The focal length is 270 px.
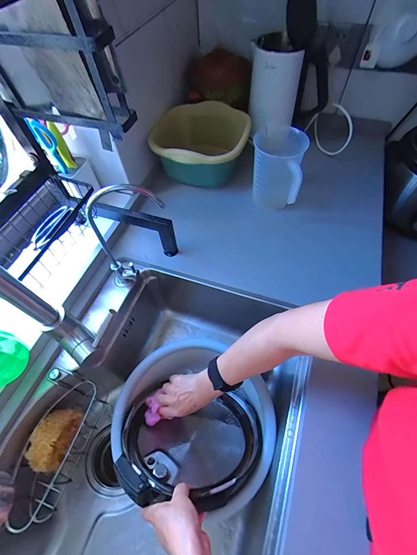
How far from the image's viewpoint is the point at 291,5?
2.050ft

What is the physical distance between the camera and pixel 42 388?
0.511 m

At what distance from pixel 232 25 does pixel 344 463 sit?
108.6cm

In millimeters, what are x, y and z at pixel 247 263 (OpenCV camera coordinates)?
(124, -45, 848)

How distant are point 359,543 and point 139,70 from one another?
116.0 centimetres

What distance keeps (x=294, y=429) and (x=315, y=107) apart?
81.4cm

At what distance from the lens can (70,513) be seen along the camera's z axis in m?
0.547

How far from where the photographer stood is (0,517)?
0.227 metres

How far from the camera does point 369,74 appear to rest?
768mm

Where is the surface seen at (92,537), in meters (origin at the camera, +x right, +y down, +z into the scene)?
(-0.231, 0.520, 0.534)

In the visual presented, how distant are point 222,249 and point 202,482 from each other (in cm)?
58.4

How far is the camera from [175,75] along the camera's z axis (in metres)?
0.764

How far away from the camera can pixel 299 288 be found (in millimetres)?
873

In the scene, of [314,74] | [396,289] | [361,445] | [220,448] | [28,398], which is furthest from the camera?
[314,74]

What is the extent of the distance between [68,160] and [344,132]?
3.029 ft

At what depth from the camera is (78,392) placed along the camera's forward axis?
568 millimetres

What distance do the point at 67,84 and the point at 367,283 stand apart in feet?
2.853

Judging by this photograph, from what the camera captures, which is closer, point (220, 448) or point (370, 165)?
point (220, 448)

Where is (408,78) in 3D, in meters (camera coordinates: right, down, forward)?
(0.583, -0.583, 0.780)

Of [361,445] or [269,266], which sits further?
[269,266]

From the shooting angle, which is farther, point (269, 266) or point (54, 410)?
point (269, 266)

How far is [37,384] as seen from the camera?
1.651 ft

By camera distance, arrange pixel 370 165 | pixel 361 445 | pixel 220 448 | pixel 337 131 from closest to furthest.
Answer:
pixel 361 445
pixel 220 448
pixel 370 165
pixel 337 131
